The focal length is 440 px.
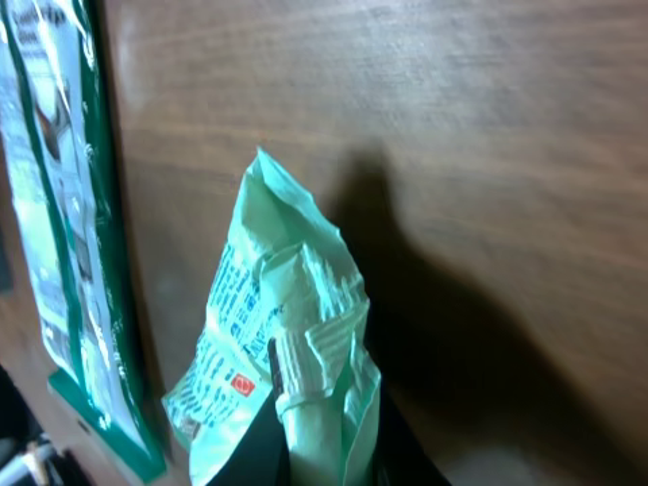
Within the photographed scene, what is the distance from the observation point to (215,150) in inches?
5.19

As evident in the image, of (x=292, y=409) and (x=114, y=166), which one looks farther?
(x=114, y=166)

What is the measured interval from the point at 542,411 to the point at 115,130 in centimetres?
17.7

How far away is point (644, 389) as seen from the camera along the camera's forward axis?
0.217ft

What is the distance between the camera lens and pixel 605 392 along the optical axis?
0.07 m

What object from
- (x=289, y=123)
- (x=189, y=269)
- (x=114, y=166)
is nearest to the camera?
(x=289, y=123)

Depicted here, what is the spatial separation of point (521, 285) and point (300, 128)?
6.0cm

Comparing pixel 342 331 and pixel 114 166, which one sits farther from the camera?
pixel 114 166

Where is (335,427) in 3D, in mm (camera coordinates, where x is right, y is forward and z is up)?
(2, 69, -29)

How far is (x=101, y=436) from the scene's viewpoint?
0.25m

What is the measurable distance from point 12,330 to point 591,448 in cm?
64.4

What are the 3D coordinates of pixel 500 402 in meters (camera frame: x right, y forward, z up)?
(0.035, 0.085, -0.031)

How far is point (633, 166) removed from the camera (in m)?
0.06

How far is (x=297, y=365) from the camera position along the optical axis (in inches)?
2.81

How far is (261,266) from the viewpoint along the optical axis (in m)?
0.08

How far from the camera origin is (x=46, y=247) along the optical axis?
25.4cm

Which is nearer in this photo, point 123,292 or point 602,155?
point 602,155

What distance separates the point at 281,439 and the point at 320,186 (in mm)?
57

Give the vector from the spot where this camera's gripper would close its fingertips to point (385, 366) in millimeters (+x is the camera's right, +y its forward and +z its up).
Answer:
(13, 9, 5)

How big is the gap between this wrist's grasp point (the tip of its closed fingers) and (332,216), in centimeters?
4.2

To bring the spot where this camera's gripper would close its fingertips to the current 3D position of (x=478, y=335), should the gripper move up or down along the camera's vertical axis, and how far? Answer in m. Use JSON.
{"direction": "up", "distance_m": 0.017}

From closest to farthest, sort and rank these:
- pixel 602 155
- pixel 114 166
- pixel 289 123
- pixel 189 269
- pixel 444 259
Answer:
pixel 602 155, pixel 444 259, pixel 289 123, pixel 189 269, pixel 114 166

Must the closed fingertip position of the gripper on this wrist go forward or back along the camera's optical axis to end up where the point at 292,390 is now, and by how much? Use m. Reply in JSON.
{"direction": "back", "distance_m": 0.025}

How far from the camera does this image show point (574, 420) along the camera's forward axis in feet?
0.25

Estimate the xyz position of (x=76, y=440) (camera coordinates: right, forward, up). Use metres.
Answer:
(-0.246, 0.438, -0.197)

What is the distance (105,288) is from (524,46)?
7.48 inches

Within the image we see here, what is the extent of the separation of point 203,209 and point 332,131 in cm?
6.6
